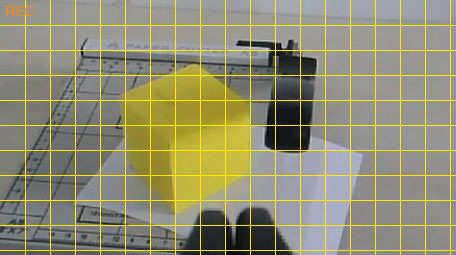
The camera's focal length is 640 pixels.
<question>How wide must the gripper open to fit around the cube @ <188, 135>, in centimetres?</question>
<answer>~9.4 cm</answer>
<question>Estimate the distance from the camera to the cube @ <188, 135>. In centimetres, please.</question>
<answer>~39.1 cm</answer>
